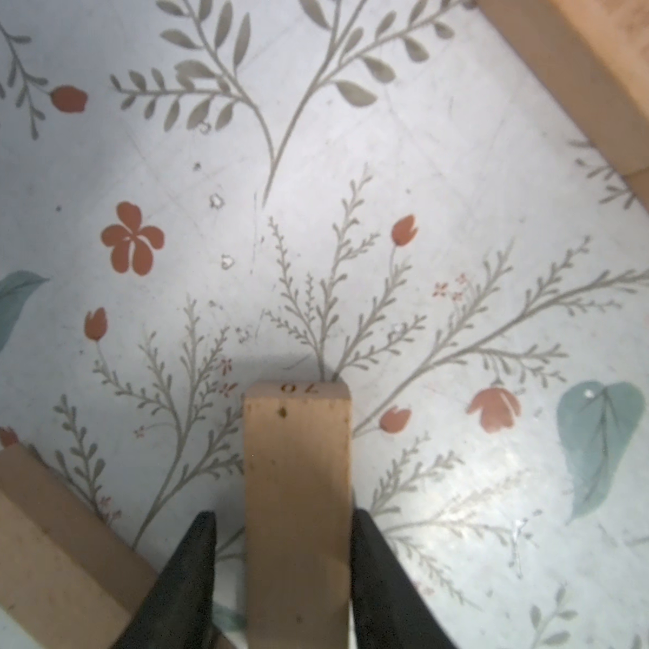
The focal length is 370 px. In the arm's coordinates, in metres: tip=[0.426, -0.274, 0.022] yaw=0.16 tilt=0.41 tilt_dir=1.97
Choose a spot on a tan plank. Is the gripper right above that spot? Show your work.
Tan plank: at (297, 507)
Going straight down, the gripper lands at: (278, 528)
Offset right in the picture ≈ 0.005 m
Offset up in the picture ≈ 0.012 m
Picture right, in the arm's axes = (cos(yaw), sin(yaw)) = (cos(0.16), sin(0.16)) = (0.987, 0.159)
Picture up, in the arm's axes = (-sin(yaw), cos(yaw)) = (-0.159, 0.987)
Move = offset right × picture right + offset up × picture up = 0.005 × (0.987, 0.159) + 0.012 × (-0.159, 0.987) = (0.003, 0.013) m
Target = tip + move = (0.426, -0.274) + (0.003, 0.013) = (0.429, -0.261) m
Length of the move = √(0.003² + 0.013²) = 0.013 m
Lined up (within 0.02 m)? 0.013 < 0.02, so yes
